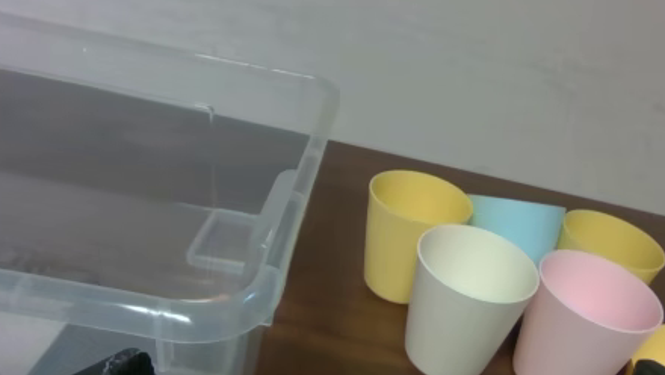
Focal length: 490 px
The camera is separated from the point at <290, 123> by 36.0 centimetres.
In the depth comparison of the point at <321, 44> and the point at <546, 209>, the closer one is the point at <546, 209>.
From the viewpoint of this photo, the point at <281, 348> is 31.6 centimetres away.
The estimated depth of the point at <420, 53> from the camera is 52.4 centimetres.
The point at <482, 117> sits 54.7 centimetres from the camera.
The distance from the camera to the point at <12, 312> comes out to 14.6 centimetres.
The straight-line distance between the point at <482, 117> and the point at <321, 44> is 19.6 centimetres.
